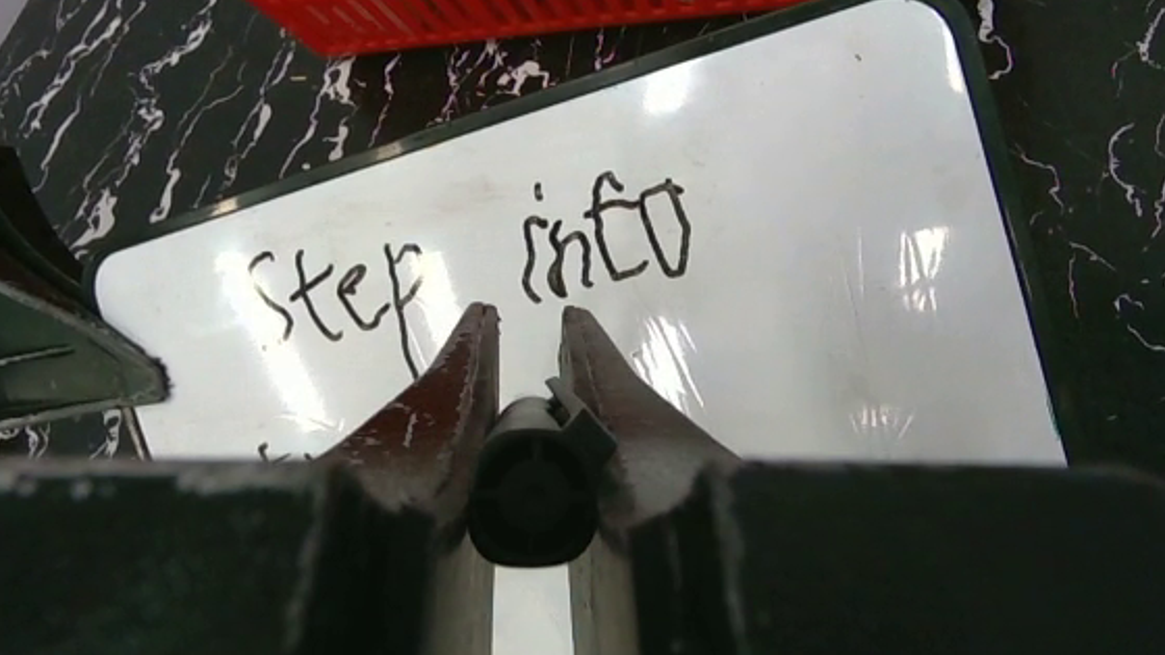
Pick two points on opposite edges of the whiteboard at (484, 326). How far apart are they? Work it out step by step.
Real size ≈ 27.0 cm
Edges: (173, 392), (1003, 217)
Apparent size = √((1003 - 173)² + (392 - 217)²) = 848 px
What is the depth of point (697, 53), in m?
0.229
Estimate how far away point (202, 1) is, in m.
0.605
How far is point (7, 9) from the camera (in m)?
0.732
